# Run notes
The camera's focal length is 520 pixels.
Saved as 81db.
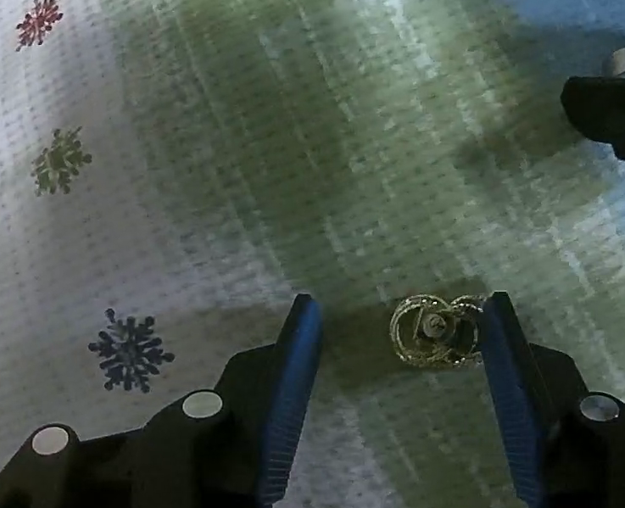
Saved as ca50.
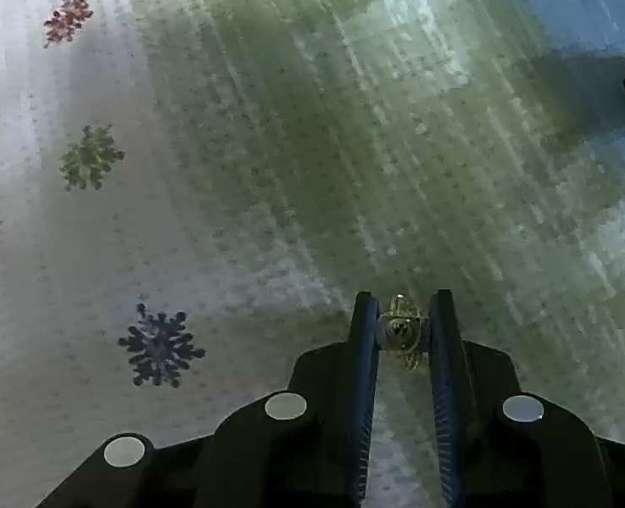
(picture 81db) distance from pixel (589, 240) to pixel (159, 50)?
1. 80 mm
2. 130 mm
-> 2.
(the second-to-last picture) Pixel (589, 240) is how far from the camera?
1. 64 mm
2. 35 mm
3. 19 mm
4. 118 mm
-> 4.
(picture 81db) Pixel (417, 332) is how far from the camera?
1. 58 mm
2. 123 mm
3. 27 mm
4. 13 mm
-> 2.
